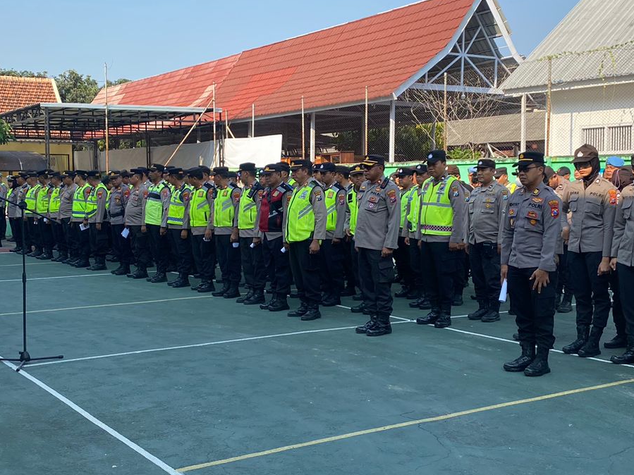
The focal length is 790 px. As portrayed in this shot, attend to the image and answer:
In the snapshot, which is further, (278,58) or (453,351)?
(278,58)

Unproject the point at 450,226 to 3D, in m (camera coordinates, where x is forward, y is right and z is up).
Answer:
(9.43, 1.59, 0.13)

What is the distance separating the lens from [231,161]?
77.4 feet

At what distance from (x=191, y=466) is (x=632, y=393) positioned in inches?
147

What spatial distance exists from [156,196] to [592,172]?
7.74 m

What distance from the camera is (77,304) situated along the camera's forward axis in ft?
36.4

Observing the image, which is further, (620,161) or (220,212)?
(220,212)

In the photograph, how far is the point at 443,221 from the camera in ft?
31.0

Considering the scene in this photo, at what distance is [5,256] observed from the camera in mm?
18074

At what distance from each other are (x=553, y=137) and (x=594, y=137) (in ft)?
4.38

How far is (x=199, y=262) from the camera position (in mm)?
12453

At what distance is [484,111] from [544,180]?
16.1 meters

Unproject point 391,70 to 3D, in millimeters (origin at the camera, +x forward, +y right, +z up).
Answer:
(22022, 2072, 4637)

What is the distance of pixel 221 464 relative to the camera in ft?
15.9

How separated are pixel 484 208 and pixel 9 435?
6.92 m

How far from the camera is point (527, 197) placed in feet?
24.2

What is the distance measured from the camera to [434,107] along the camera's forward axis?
71.3 ft

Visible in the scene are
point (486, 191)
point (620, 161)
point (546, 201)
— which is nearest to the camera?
point (546, 201)

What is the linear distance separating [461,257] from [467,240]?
479 mm

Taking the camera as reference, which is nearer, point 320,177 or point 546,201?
point 546,201

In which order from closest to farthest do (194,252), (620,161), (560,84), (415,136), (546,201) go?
(546,201) < (620,161) < (194,252) < (560,84) < (415,136)

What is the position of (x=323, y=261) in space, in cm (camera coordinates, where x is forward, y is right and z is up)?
(1126, 9, -34)

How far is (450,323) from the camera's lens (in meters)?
9.62
